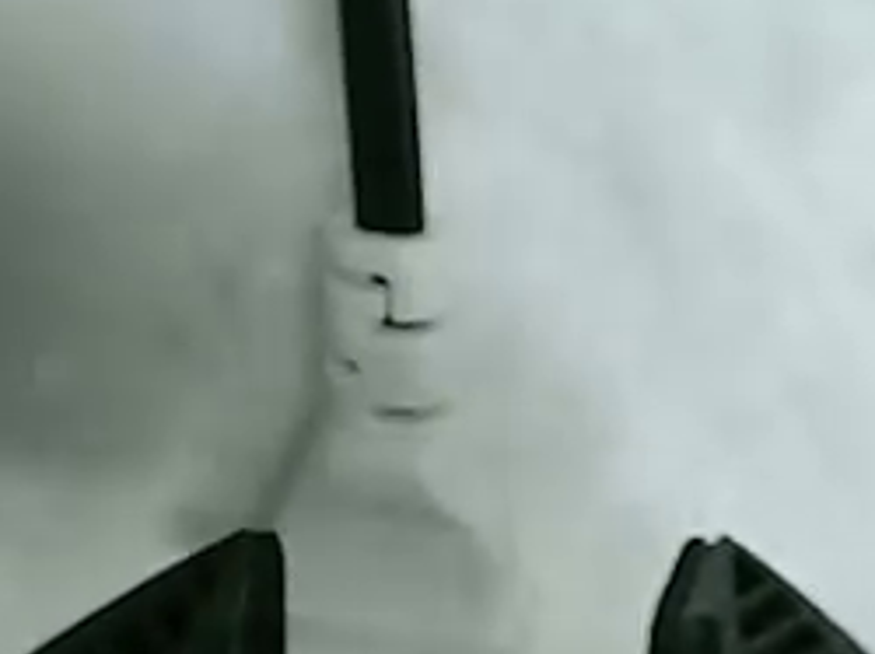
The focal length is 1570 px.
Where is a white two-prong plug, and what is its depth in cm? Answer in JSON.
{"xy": [393, 519], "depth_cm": 12.8}
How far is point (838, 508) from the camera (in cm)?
12.8
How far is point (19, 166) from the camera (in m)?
0.11
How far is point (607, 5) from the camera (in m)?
0.10
